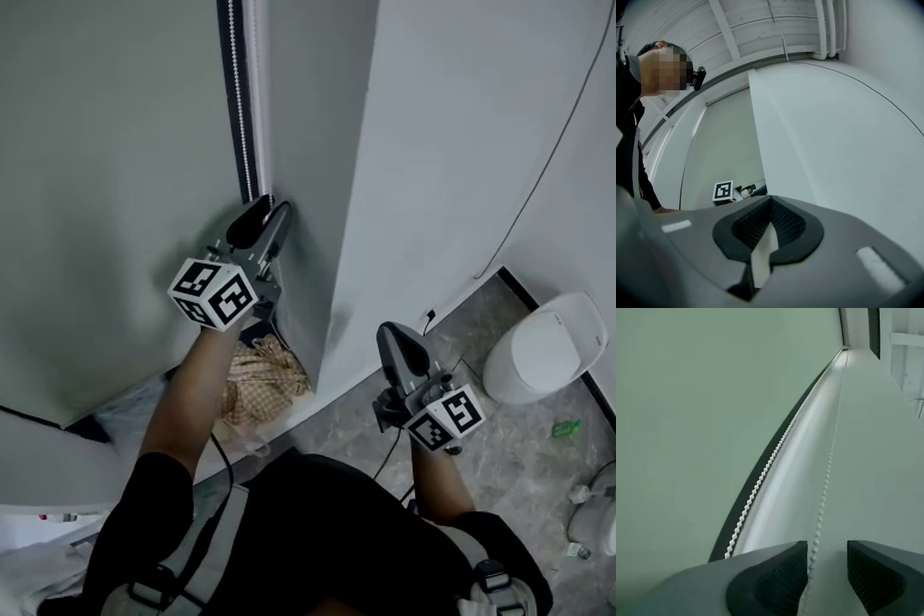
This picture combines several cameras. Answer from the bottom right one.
1. How far from the camera would you say pixel (x=888, y=536) is? [centimetres]
7.6
2. Could you work out the distance between pixel (x=839, y=573) and pixel (x=893, y=435)? [centimetres]
16.3
3. Pixel (x=893, y=435) — depth? [centimetres]
12.1
4. Would pixel (x=842, y=547) be farther from the viewpoint than pixel (x=787, y=475)? Write 1 for yes and 0 for no.
0
5. Check which of pixel (x=915, y=447) and pixel (x=886, y=533) is farther from the camera.
pixel (x=915, y=447)
